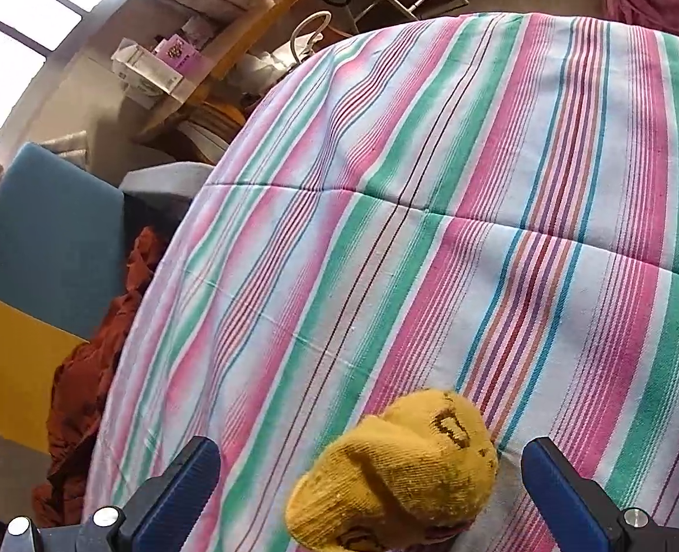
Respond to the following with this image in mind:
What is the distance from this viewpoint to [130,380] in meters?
0.344

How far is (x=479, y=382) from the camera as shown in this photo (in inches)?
5.59

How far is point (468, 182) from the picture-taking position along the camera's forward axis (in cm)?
19.2

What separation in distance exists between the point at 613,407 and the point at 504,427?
47 millimetres

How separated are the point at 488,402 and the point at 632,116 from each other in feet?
0.608

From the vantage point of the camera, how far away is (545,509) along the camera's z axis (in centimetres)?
7.6

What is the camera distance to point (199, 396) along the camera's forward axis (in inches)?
10.03

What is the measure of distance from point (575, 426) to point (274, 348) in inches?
6.98

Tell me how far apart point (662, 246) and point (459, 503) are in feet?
0.460

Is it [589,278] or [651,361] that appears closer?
[651,361]

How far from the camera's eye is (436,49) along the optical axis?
27.4 centimetres

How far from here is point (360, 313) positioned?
19.3cm

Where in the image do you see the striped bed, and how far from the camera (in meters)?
(489, 215), 0.175 meters

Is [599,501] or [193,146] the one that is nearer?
[599,501]

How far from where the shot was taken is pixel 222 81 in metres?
0.777

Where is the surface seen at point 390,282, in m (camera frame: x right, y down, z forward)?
(0.027, 0.003, 0.190)

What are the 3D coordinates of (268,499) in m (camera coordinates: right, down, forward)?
(-0.045, 0.128, 0.180)

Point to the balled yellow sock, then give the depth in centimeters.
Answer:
(401, 486), 9.3 centimeters

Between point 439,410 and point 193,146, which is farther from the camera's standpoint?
point 193,146
